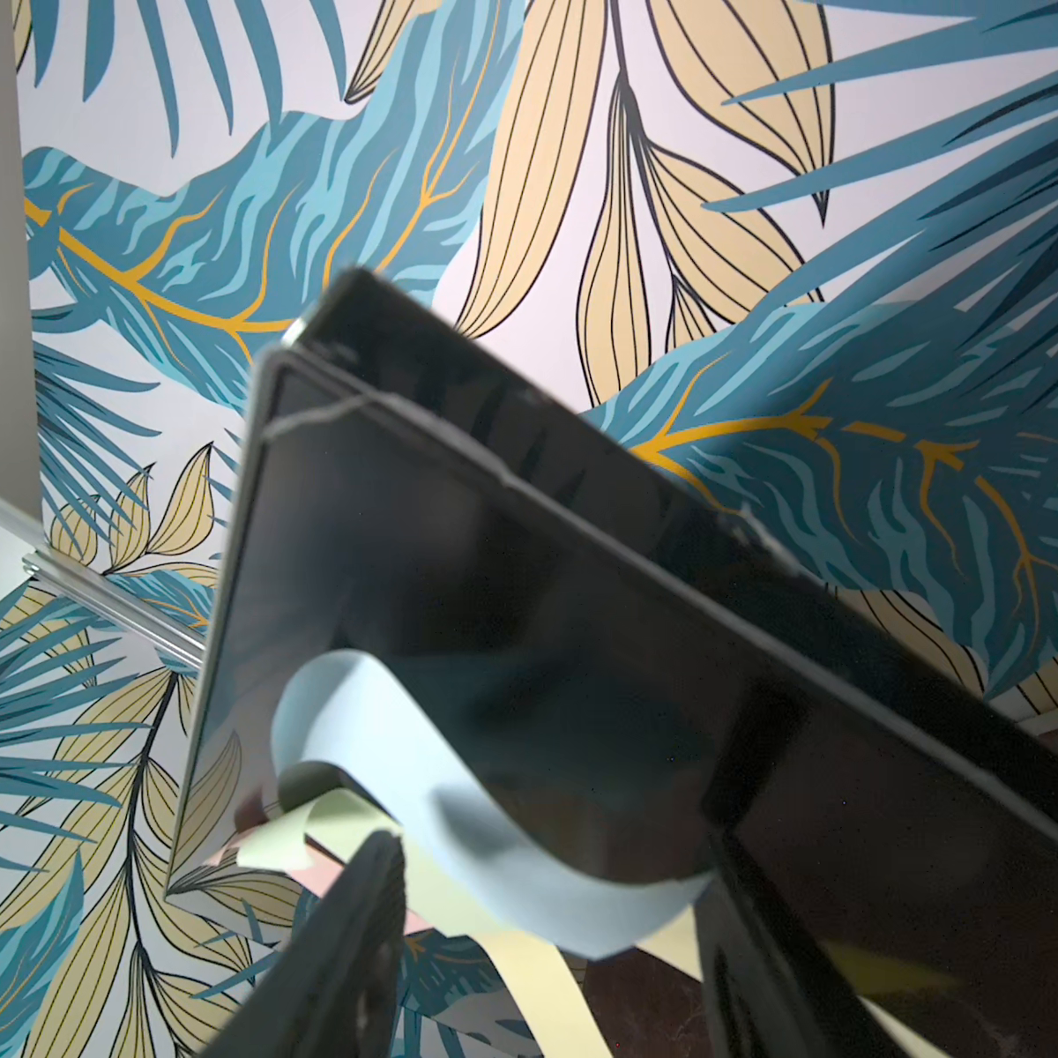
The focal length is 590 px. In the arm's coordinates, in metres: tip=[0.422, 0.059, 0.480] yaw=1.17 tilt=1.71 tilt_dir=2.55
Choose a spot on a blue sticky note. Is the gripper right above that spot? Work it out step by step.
Blue sticky note: pixel (373, 724)
Spot straight below the gripper: (549, 858)
Error right in the picture: about -0.003 m
Error up in the picture: about 0.007 m
Picture right, in the arm's axes = (cos(yaw), sin(yaw)) = (cos(1.17), sin(1.17)) = (0.390, 0.921)
Picture up, in the arm's axes = (-sin(yaw), cos(yaw)) = (-0.921, 0.390)
Move = error right * picture right + error up * picture up = -0.003 * (0.390, 0.921) + 0.007 * (-0.921, 0.390) = (-0.008, 0.000) m
Goal = tip + move = (0.422, 0.059) + (-0.008, 0.000) = (0.414, 0.059) m
Length of the move = sqrt((-0.008)^2 + 0.000^2) = 0.008 m
Lined up (within 0.02 m)? 0.008 < 0.02, so yes
